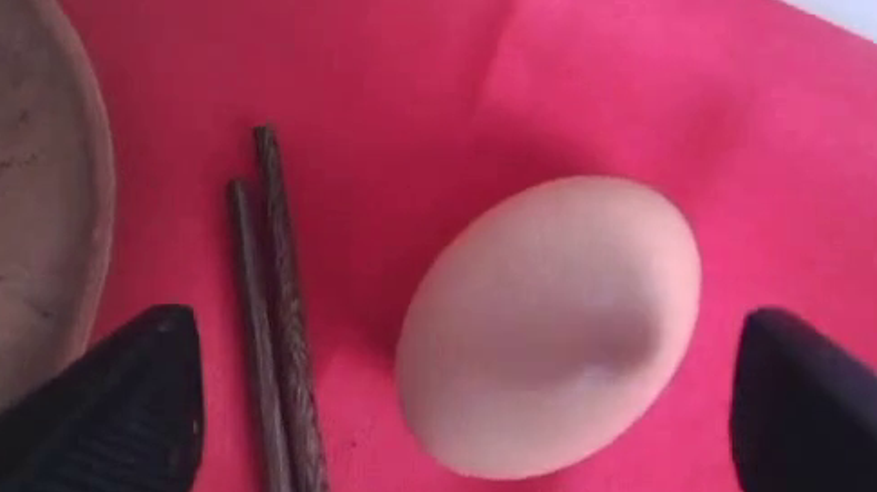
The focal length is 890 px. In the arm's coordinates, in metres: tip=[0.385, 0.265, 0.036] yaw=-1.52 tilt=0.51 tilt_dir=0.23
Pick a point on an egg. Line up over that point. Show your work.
Egg: at (550, 322)
Spot straight below the gripper: (471, 344)
Error right in the picture ≈ 0.012 m
Error up in the picture ≈ 0.004 m
Picture right, in the arm's axes = (cos(yaw), sin(yaw)) = (cos(-1.52), sin(-1.52)) = (0.051, -0.999)
Picture up, in the arm's axes = (-sin(yaw), cos(yaw)) = (0.999, 0.051)
Move = error right · picture right + error up · picture up = 0.012 · (0.051, -0.999) + 0.004 · (0.999, 0.051) = (0.005, -0.012) m
New position = tip + move = (0.385, 0.265) + (0.005, -0.012) = (0.390, 0.253) m
Length of the move = √(0.005² + (-0.012)²) = 0.013 m
Lined up to begin with (within 0.02 m)? 0.013 < 0.02, so yes
